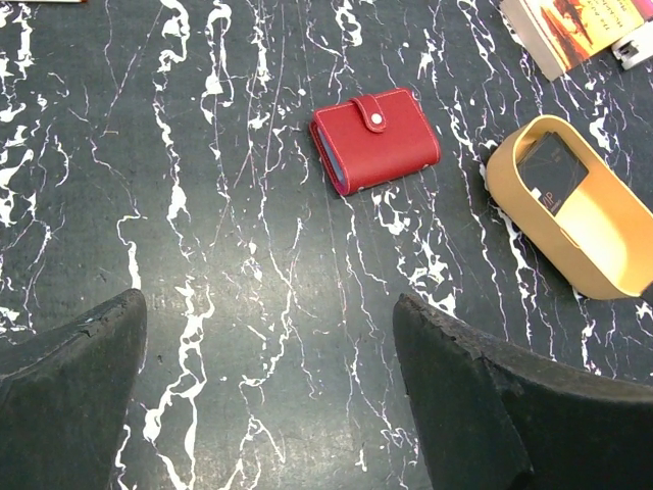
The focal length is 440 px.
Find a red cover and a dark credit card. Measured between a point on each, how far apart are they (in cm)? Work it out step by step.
Red cover: pixel (381, 145), depth ≈ 38.2 cm
Dark credit card: pixel (552, 170), depth ≈ 41.8 cm
Difference across the image ≈ 17.4 cm
Depth difference = 41.8 − 38.2 = 3.6 cm
Straight-line distance = √(difference across the image² + depth difference²) = √(17.4² + 3.6²) = 17.8 cm
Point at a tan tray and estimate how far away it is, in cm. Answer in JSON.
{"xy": [600, 240], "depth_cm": 45.0}
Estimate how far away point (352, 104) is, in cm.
38.6
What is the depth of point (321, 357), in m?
0.346
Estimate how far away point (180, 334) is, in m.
0.319
